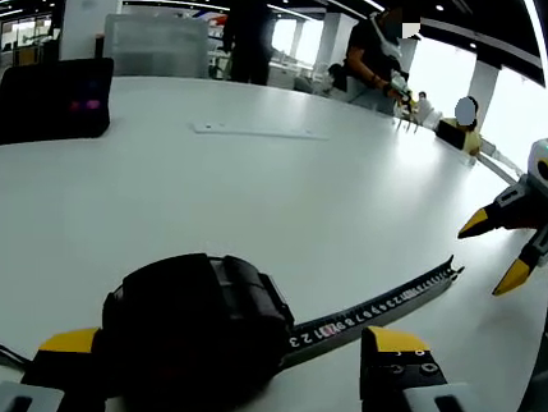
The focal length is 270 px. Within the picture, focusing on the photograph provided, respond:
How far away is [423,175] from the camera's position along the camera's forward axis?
628 mm

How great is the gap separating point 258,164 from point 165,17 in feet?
3.258

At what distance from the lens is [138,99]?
1.925ft

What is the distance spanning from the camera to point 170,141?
1.321 ft

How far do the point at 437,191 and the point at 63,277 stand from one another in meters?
0.697

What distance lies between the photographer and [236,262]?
0.354 feet

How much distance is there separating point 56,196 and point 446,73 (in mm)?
6298

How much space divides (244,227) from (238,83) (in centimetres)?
95.4

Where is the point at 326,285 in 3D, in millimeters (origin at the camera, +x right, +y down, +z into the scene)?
(48, 71, 232)

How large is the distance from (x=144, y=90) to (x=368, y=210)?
0.688 metres

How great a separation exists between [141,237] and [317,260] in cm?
16.8

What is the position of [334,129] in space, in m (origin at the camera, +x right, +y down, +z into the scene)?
(0.175, -0.216, 0.740)

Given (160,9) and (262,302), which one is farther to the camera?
(160,9)

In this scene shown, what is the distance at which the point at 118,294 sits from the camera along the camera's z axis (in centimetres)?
9.1

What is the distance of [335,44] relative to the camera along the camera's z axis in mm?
5264

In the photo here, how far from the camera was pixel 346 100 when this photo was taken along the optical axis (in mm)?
1458

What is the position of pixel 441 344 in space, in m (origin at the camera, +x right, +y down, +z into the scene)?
(0.163, 0.128, 0.195)

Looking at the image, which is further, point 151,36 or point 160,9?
point 160,9

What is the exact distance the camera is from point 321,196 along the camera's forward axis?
369 millimetres

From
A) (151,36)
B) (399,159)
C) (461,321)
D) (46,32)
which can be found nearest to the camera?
(461,321)

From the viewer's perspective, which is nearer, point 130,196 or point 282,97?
point 130,196

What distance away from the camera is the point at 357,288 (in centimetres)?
23.8

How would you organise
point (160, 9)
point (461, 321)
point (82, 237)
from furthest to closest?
point (160, 9) → point (461, 321) → point (82, 237)
